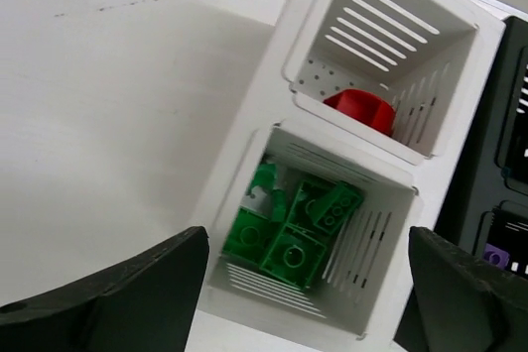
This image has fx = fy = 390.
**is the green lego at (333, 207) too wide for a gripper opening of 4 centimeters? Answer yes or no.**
No

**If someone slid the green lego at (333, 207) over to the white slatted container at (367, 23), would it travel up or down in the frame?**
Up

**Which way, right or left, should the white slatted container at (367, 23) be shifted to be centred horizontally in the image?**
Left

